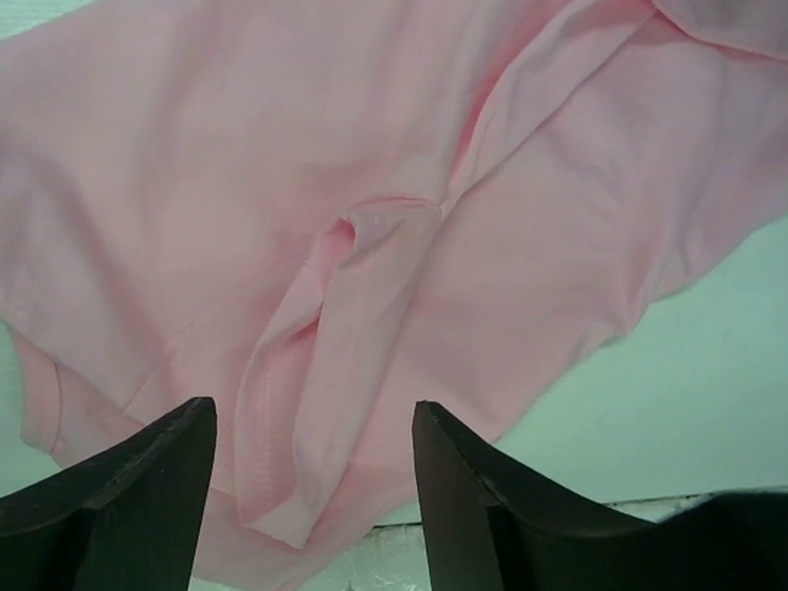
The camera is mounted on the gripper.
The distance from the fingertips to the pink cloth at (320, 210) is 0.143 meters.
